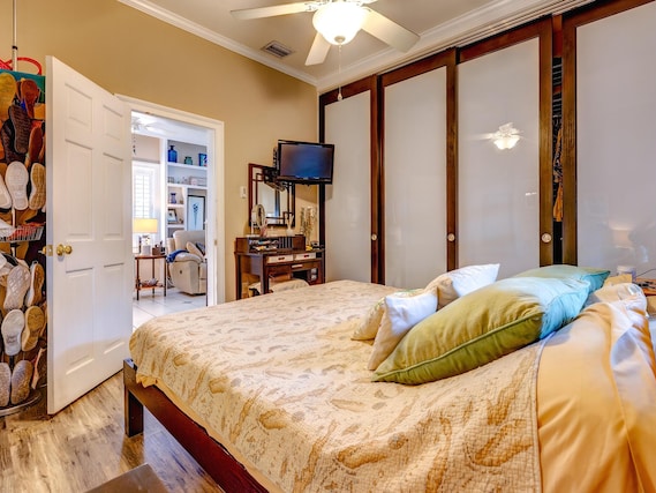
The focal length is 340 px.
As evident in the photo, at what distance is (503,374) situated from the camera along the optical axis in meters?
0.71

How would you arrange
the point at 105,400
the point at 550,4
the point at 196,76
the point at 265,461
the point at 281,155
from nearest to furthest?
the point at 265,461 < the point at 105,400 < the point at 550,4 < the point at 196,76 < the point at 281,155

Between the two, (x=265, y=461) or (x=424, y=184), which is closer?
(x=265, y=461)

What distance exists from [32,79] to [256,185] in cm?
204

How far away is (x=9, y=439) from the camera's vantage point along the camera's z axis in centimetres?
180

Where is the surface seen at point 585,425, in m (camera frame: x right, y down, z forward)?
(0.41, 0.29, 0.56)

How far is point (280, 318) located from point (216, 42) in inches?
118

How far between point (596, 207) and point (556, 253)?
1.48ft

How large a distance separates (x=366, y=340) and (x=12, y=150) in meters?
2.37

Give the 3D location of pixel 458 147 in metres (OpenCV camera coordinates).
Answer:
(1.23, -0.94, 3.28)

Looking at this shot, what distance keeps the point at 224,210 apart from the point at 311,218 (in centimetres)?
123

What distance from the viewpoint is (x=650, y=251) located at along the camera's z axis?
2420 millimetres

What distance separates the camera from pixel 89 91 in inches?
91.8

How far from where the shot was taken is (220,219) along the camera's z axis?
3.51 meters

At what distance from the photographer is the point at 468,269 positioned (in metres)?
1.51

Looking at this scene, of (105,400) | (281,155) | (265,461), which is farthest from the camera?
(281,155)

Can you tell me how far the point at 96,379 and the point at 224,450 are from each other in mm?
1859

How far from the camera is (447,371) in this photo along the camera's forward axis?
0.93m

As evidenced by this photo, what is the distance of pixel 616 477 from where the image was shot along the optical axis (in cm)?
51

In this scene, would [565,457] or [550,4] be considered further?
[550,4]

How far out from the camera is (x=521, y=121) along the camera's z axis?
2.93 meters

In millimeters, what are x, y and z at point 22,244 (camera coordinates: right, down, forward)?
(-1974, -15, 2188)
